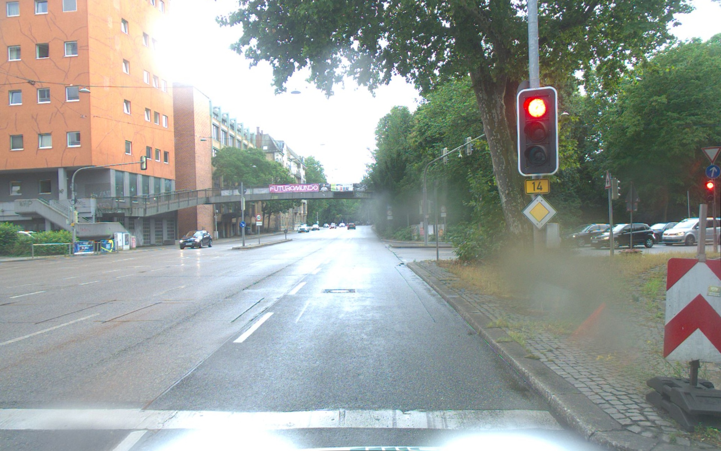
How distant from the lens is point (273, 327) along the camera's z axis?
9.28 meters

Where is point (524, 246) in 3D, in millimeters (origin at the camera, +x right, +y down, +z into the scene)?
(5708, 847, 21942)

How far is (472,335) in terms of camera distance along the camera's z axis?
8.45 m

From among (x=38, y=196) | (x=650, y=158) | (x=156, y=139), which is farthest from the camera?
(x=156, y=139)

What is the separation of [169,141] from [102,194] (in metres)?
14.4

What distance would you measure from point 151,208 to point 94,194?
5463mm

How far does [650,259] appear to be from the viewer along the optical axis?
847 inches

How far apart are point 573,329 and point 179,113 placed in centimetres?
7589

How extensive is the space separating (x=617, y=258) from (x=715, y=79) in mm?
45720

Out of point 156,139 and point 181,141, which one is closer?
point 156,139

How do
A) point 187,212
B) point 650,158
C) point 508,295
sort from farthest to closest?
point 187,212 → point 650,158 → point 508,295

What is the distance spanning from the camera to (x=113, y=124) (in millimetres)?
58919

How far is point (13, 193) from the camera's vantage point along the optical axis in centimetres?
5981

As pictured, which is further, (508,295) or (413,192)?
(413,192)

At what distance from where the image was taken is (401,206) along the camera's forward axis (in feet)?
204

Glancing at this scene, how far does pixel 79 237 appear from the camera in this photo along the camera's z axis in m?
52.7

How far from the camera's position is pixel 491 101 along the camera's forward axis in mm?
22789

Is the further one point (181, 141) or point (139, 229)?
point (181, 141)

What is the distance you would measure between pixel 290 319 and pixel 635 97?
57.0 meters

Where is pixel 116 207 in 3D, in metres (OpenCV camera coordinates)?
(-24.27, -1.34, 58.89)

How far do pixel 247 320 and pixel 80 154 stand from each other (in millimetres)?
51711

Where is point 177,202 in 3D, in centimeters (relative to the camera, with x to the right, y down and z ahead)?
(-2020, -193, 6466)

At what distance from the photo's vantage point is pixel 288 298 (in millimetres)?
13178
